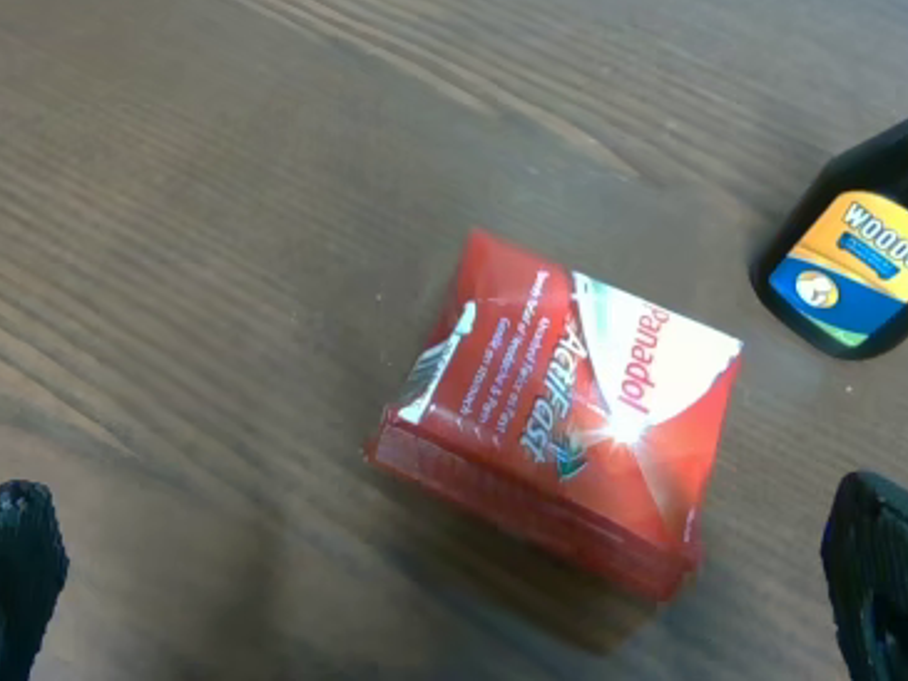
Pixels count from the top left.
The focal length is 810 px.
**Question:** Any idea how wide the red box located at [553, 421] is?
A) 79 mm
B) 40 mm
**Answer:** A

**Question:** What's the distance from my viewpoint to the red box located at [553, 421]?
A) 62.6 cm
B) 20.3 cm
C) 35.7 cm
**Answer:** B

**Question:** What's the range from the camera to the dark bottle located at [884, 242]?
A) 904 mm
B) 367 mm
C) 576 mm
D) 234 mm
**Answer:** D

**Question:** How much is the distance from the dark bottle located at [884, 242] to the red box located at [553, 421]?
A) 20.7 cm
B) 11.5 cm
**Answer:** B

